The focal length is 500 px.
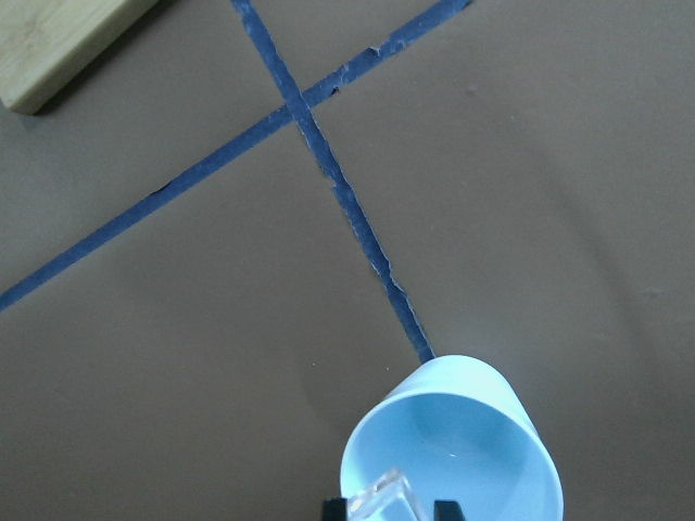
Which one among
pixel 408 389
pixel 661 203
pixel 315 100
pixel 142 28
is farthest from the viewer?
pixel 142 28

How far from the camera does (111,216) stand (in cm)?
30.3

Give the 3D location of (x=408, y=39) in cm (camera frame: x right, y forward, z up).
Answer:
(2.9, 24.7, 10.8)

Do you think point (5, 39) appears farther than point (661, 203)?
Yes

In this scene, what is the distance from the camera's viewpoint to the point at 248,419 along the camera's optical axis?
290 millimetres

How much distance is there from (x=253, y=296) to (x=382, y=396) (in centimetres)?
9.0

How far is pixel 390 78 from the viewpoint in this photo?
0.251 meters

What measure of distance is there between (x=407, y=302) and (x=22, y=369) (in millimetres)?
264

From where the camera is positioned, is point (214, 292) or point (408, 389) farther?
point (214, 292)

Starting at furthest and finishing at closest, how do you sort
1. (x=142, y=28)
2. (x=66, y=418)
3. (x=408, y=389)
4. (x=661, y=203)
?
(x=66, y=418) > (x=142, y=28) > (x=661, y=203) > (x=408, y=389)

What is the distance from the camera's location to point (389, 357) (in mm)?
264

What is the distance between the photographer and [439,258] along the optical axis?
0.828 feet

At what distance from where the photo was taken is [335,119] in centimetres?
26.1

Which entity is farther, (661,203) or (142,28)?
(142,28)

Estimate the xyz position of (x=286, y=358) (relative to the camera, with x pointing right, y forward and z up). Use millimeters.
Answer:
(-35, 280, -56)

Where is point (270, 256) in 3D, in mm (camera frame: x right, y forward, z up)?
(-43, 277, 1)

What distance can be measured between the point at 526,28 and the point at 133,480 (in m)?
0.340

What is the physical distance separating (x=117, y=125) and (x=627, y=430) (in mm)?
317

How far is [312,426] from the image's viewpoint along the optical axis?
0.918ft

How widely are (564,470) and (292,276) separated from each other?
168mm

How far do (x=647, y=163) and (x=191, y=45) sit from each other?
240 mm

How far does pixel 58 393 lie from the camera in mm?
327

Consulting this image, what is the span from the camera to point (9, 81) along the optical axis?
11.72 inches
